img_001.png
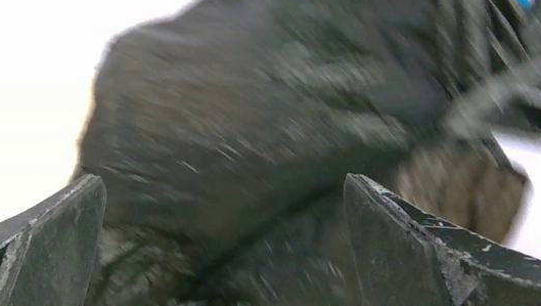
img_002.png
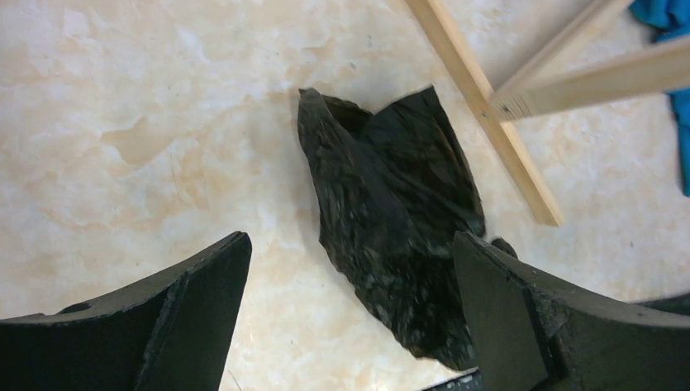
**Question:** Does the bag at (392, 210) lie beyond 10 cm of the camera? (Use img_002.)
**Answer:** yes

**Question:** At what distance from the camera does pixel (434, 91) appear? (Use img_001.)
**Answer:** about 20.4 cm

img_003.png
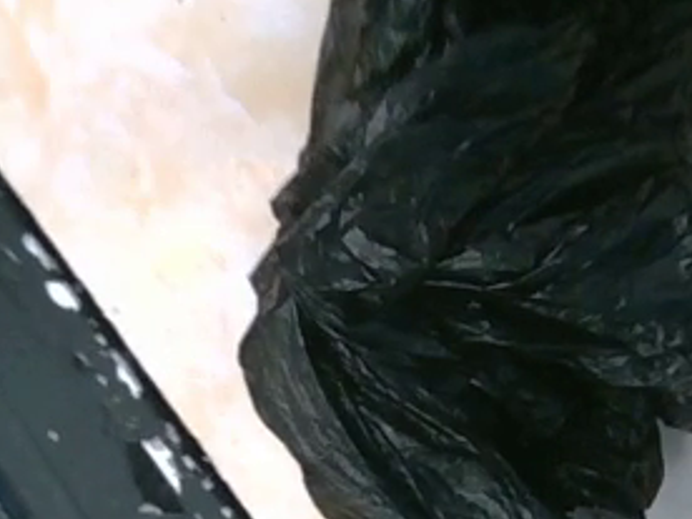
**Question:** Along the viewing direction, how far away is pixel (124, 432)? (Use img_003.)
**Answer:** about 30.9 cm

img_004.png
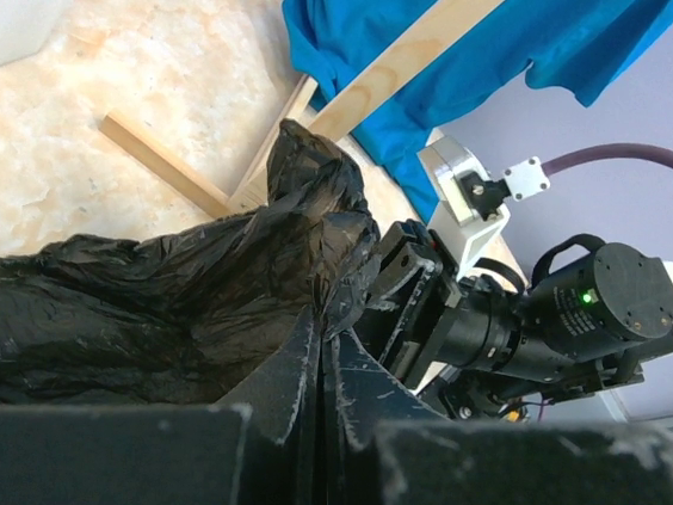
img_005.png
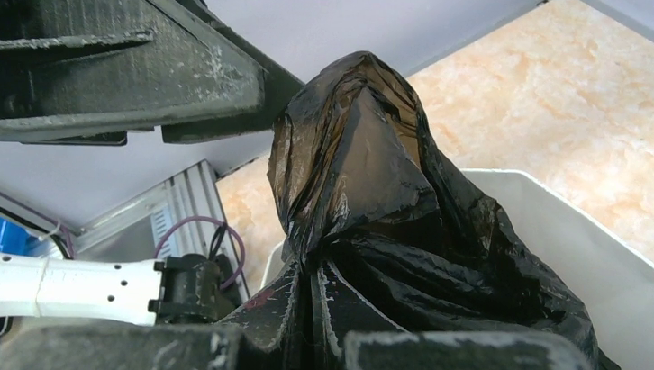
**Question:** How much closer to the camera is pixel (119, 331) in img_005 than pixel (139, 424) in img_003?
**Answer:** 27.5 cm

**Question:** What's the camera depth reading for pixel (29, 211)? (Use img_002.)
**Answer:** about 22.3 cm

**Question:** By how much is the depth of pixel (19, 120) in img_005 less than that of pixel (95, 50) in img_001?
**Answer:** 72.0 cm

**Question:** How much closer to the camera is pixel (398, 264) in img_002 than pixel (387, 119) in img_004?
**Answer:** 44.1 cm

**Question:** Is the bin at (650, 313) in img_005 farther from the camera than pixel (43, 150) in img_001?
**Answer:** no

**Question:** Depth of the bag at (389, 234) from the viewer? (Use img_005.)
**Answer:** about 13.7 cm

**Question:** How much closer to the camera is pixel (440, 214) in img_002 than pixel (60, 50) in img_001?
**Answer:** 57.9 cm

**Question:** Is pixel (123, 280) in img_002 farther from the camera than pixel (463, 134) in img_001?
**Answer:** yes

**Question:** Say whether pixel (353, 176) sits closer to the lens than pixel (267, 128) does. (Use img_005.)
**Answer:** yes

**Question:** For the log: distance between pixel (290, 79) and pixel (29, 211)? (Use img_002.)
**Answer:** about 18.9 cm

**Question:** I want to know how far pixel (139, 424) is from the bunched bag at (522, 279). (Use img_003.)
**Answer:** about 15.8 cm

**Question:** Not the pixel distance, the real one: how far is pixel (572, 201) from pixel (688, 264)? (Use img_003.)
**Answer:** about 2.2 cm

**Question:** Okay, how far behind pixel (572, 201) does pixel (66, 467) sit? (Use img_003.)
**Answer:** about 12.8 cm

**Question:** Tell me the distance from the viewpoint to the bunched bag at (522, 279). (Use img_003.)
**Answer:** about 18.5 cm

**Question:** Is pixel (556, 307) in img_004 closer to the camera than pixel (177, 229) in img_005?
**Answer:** yes

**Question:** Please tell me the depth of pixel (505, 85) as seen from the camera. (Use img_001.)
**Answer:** about 19.4 cm

